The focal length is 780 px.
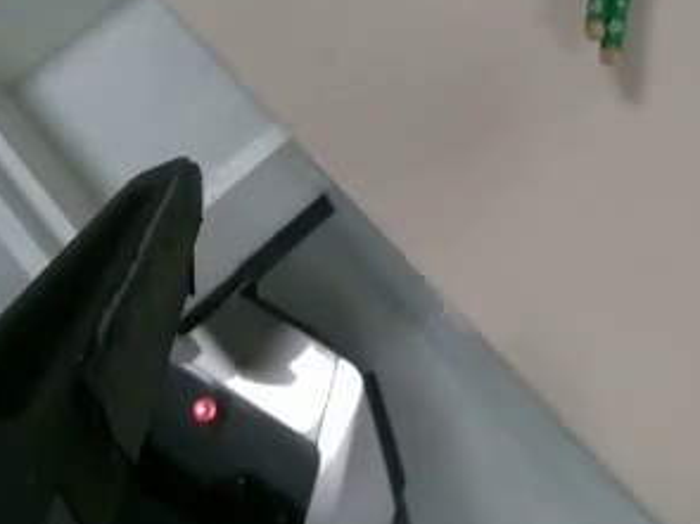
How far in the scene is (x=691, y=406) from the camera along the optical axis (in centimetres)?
23.8

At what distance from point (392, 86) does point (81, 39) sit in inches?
21.79

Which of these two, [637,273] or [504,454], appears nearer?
[637,273]

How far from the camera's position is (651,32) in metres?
0.28

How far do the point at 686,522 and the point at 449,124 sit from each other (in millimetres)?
151

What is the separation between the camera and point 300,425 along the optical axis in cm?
83.3

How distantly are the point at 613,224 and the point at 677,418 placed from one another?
0.07 m

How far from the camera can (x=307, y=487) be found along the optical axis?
832mm

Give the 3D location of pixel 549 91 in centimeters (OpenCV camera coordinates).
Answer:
(7.3, -6.2, 27.2)

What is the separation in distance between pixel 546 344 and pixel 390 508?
0.70 meters

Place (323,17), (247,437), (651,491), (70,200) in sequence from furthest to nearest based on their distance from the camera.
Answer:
(247,437)
(70,200)
(323,17)
(651,491)

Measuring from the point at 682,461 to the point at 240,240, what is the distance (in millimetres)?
453

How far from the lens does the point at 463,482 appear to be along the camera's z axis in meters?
0.94

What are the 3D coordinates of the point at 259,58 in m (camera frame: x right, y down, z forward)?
(-0.032, -0.075, 0.285)

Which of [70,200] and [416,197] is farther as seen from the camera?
[70,200]

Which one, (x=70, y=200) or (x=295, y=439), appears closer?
(x=70, y=200)

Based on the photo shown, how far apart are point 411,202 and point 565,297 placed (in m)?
0.06

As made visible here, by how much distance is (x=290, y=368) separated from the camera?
870 mm

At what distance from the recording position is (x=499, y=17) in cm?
28.2

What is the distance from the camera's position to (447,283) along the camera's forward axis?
25.5 cm

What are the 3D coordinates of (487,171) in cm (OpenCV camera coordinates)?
(4.9, -3.1, 26.5)

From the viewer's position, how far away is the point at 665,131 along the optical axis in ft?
0.86

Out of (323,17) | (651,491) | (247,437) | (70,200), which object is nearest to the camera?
(651,491)
